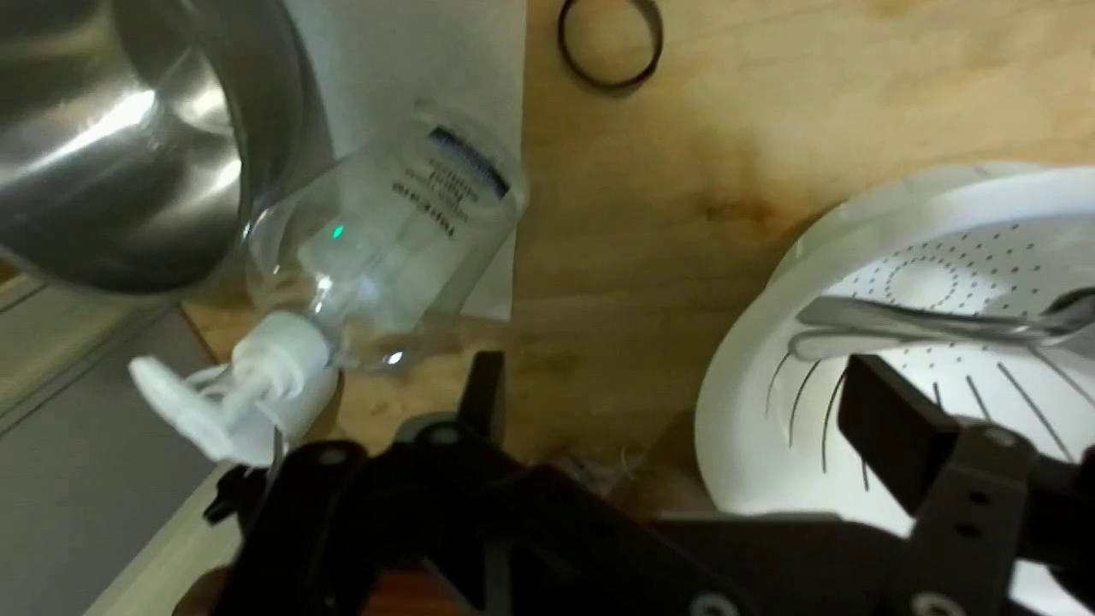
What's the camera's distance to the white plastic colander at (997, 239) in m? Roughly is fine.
0.36 m.

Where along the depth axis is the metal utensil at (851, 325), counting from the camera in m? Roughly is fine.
0.38 m.

